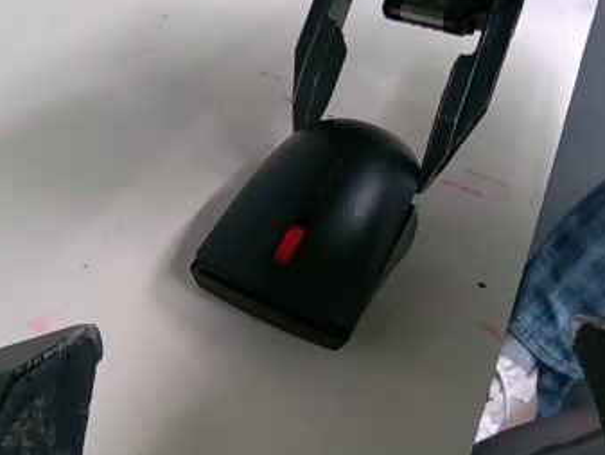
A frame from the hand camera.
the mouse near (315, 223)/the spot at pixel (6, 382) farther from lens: the mouse near (315, 223)
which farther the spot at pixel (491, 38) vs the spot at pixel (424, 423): the spot at pixel (491, 38)
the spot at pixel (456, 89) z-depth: 28.4 cm
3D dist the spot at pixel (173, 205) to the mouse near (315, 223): 6.1 cm
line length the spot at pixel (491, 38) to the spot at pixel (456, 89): 2.3 cm
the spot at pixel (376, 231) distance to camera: 24.9 cm
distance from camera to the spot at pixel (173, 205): 27.0 cm
